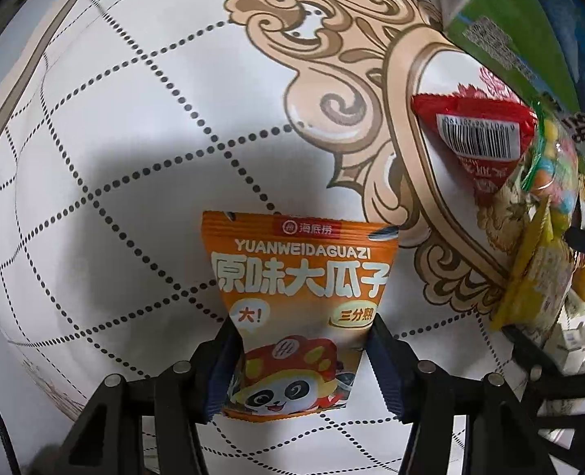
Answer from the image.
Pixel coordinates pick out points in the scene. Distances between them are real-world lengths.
From the spot at pixel (145, 226) to the spot at pixel (450, 425) it is 13 centimeters.
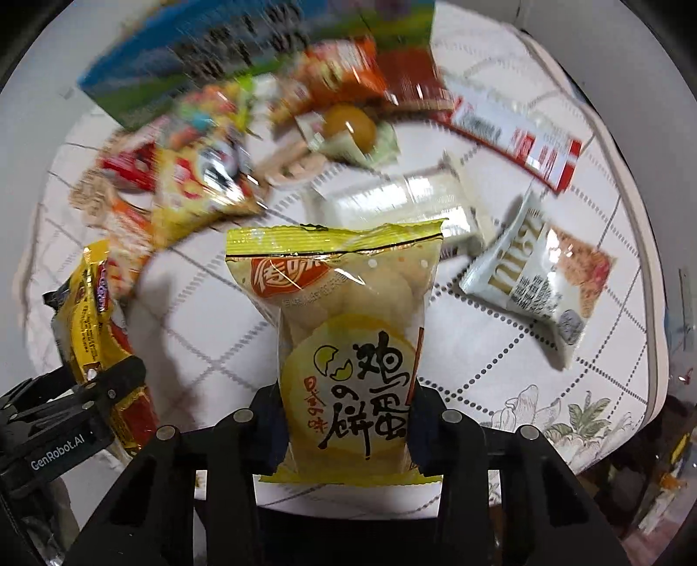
From the spot at pixel (560, 177) to the spot at pixel (337, 360) it is 25 centimeters.
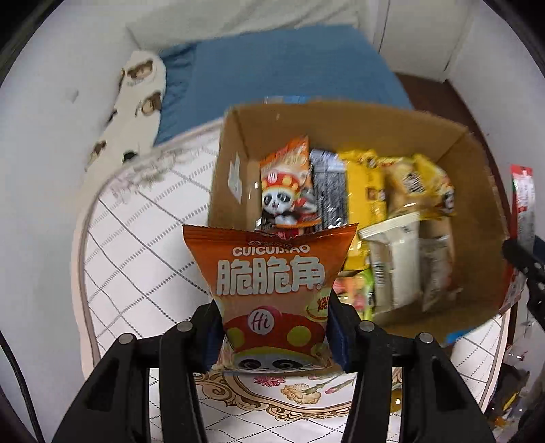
From the spot at pixel (239, 294) to the spot at pixel (377, 161) it is 26 centimeters.
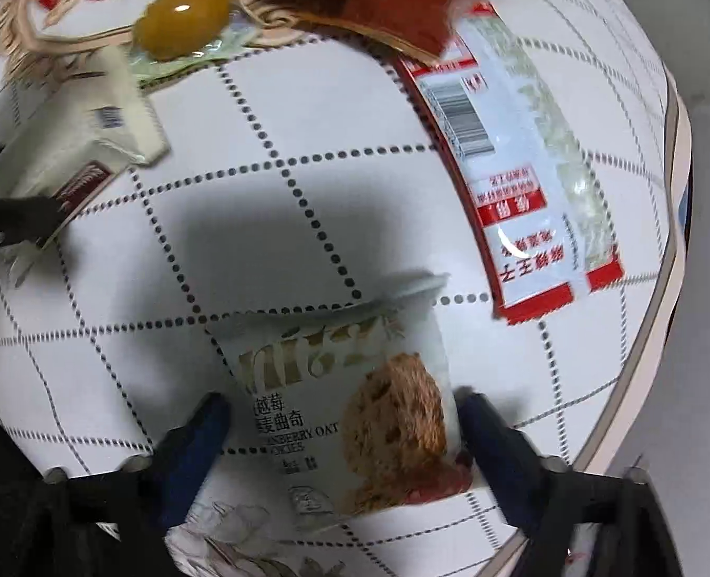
From the spot at pixel (306, 209) to the spot at pixel (280, 306) it is 3 centimeters.
